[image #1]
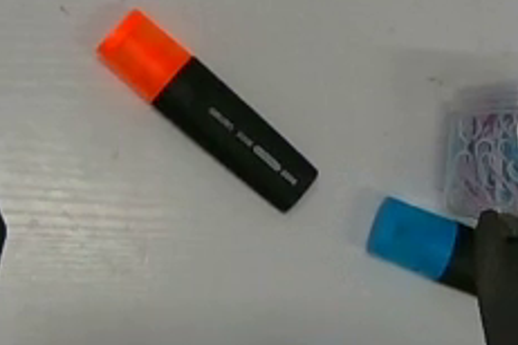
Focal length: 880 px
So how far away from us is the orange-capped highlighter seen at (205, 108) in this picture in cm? 36.0 cm
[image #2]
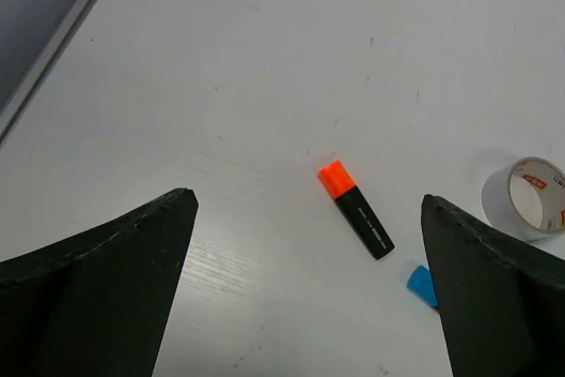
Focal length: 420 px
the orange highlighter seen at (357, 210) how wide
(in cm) 2.6 cm
